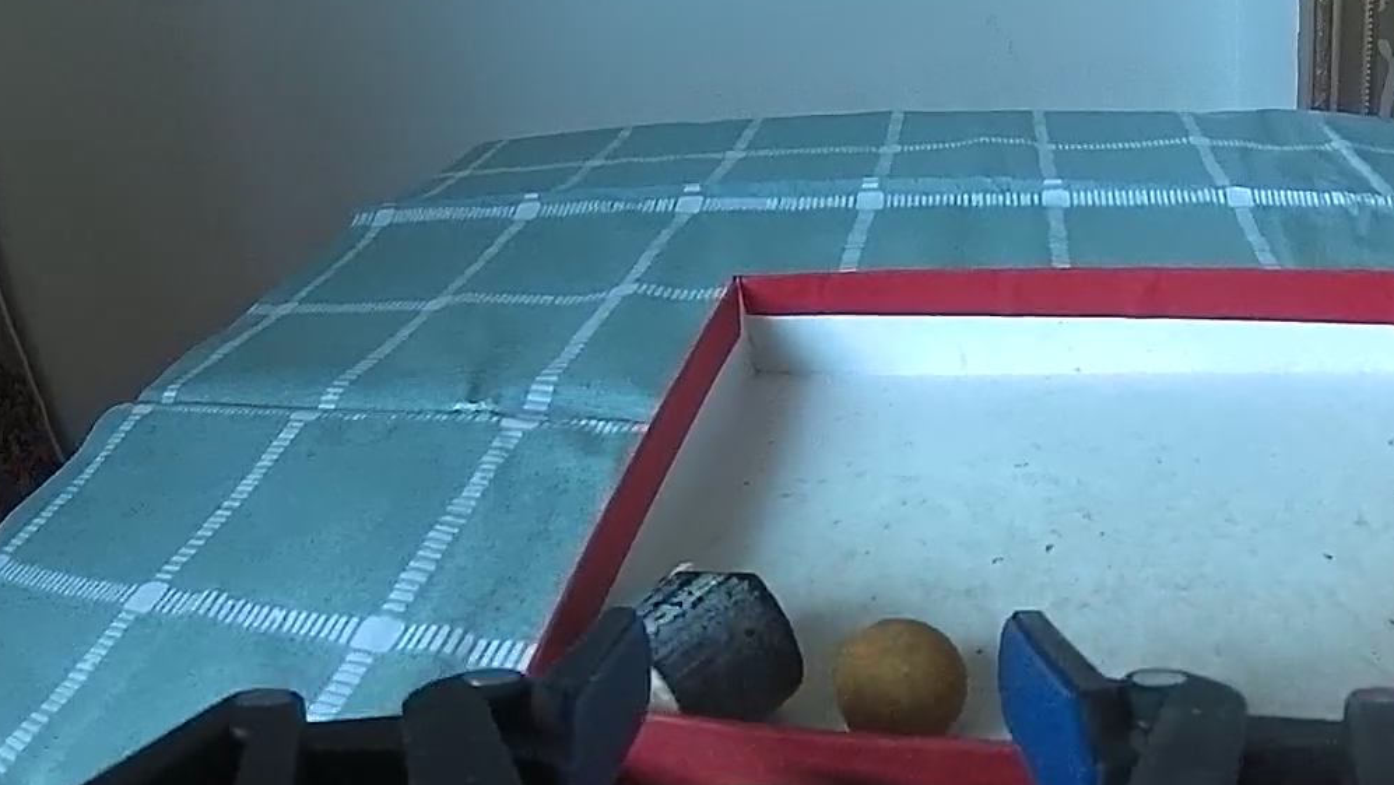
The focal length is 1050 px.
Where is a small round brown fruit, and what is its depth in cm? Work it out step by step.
Pixel: (898, 675)
Edge pixels: (832, 676), (965, 676)
Apparent size = 965 - 832 = 133 px
True size ~ 2.5 cm
Depth = focal length * true size / apparent size = 1050 * 2.5 / 133 = 19.7 cm
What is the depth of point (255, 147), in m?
0.797
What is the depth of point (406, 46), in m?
0.783
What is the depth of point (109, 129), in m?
0.760
